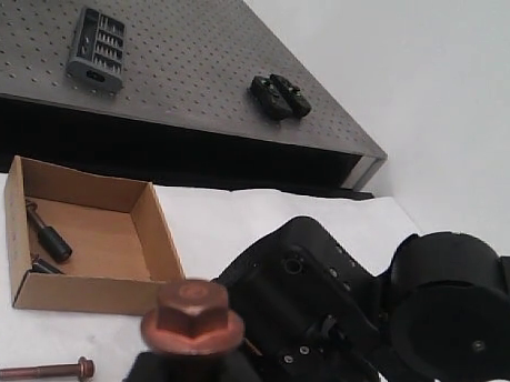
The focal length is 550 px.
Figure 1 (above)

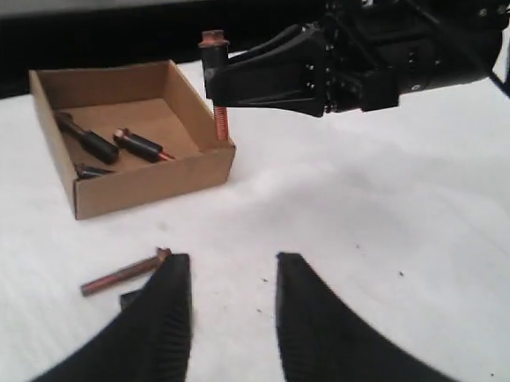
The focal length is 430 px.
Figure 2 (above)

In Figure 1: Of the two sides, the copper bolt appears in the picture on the left.
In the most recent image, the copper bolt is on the left.
